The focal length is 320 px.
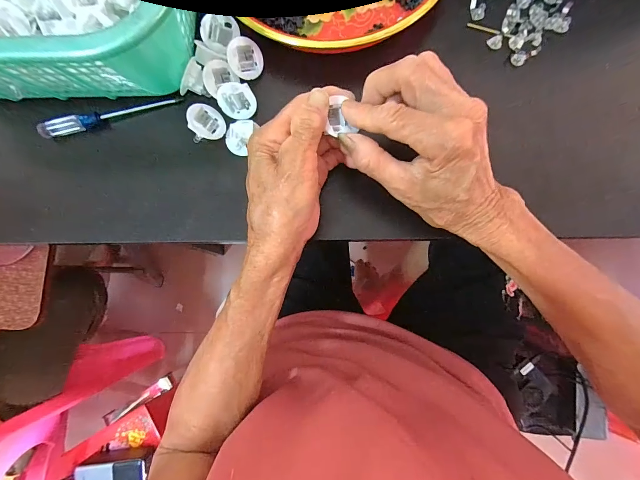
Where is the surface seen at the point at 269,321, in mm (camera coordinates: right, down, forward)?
(-41, 66, 257)

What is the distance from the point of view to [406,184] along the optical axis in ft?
0.714

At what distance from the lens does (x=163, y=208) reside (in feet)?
2.292

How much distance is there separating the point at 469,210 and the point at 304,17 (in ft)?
0.746

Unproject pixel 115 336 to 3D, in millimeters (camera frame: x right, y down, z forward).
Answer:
(-677, 318, 1046)

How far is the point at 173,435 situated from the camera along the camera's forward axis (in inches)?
10.15

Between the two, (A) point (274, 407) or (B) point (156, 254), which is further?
(B) point (156, 254)

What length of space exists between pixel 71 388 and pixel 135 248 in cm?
38.5

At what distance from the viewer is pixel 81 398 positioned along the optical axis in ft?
2.498

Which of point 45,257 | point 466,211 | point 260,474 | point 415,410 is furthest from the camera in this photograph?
point 45,257

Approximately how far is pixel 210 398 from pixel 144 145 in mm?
551

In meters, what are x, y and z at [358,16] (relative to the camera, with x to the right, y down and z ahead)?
(0.035, -0.203, 0.287)

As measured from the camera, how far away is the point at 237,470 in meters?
0.188

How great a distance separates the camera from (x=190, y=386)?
0.262 metres

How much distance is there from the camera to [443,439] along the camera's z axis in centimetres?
23.9

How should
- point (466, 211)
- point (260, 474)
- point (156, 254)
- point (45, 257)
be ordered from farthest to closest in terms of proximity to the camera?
point (156, 254) > point (45, 257) > point (466, 211) > point (260, 474)

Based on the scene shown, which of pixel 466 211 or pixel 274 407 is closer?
pixel 466 211

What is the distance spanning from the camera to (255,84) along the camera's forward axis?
297 mm

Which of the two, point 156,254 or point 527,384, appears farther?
point 156,254

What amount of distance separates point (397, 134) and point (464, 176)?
0.050 meters

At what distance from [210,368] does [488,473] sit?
0.687ft

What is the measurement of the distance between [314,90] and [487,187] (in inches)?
5.32

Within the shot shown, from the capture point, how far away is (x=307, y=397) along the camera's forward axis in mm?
273
